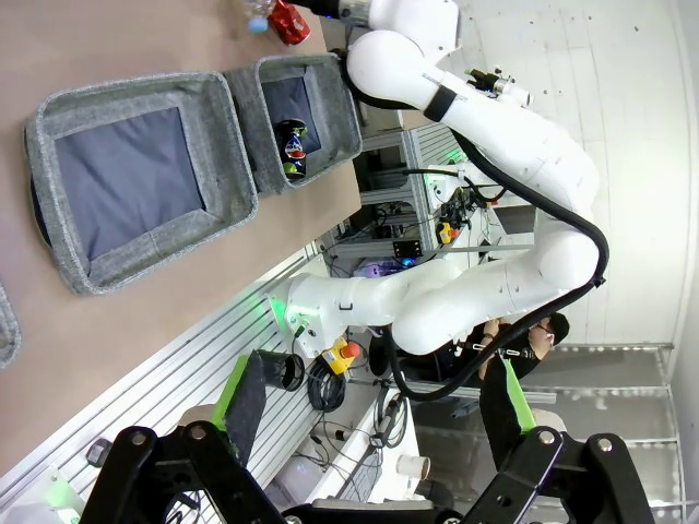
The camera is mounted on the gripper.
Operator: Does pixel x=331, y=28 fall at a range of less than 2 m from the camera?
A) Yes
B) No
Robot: B
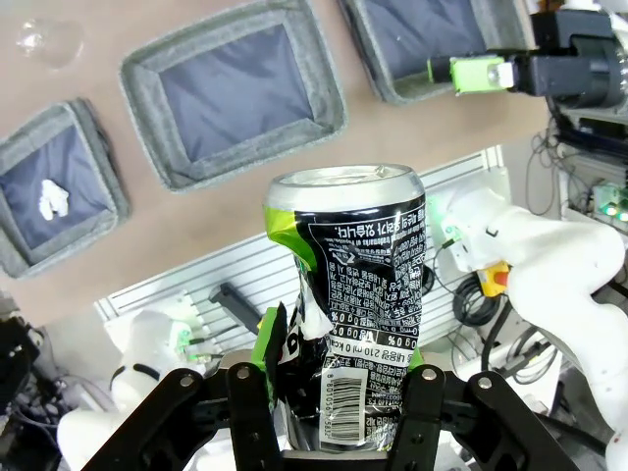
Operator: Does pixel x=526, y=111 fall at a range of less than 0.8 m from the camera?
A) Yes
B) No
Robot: A
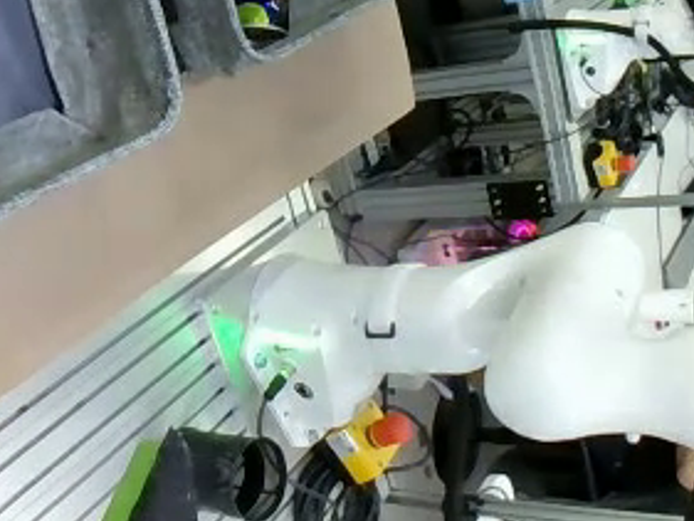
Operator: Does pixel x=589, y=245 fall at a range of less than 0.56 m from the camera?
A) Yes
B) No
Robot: B
